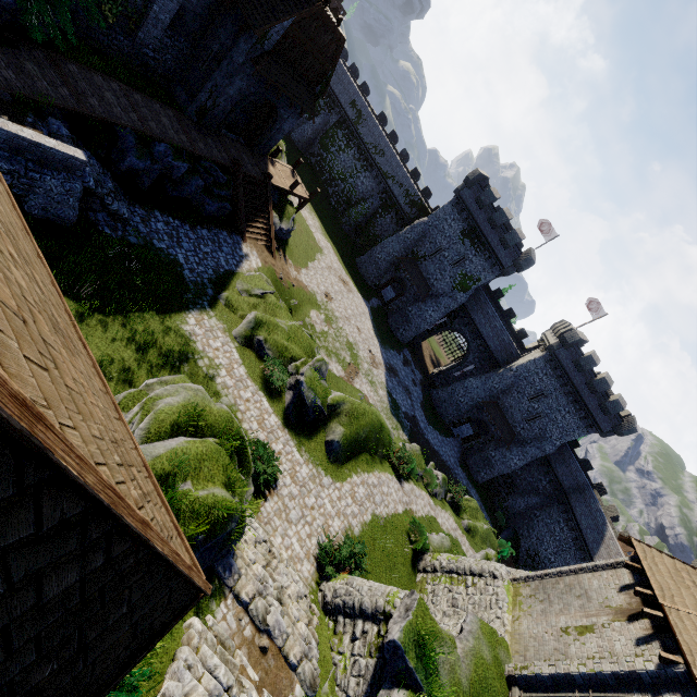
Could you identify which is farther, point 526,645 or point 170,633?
point 526,645

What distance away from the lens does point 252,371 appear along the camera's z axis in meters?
17.1

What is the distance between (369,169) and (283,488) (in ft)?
140

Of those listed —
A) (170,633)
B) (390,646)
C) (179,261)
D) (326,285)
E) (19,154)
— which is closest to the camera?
(170,633)

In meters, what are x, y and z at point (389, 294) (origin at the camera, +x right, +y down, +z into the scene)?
(5.81, -7.67, 49.56)

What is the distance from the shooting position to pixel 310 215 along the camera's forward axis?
129 feet

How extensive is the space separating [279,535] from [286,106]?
24.9 meters

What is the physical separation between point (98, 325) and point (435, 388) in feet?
132

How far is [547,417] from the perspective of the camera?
38.8m

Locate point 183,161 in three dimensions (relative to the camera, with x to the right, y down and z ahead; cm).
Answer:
(-828, -937, 1748)

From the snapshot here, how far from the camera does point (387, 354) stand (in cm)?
3816

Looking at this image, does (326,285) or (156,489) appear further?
(326,285)

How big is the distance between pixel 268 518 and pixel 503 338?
36.7 m

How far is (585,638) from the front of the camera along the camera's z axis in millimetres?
12891

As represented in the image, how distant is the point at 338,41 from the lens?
805 inches

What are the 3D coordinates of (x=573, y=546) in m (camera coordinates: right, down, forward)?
(23.49, 20.65, 36.41)

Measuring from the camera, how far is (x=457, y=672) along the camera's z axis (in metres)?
10.9

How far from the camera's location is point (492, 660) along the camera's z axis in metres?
12.6

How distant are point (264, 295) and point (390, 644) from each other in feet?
56.3

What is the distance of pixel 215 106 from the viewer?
20.1m

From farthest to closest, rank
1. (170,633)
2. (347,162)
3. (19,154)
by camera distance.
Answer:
1. (347,162)
2. (19,154)
3. (170,633)

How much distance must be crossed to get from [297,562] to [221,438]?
586cm

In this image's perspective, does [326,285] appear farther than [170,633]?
Yes
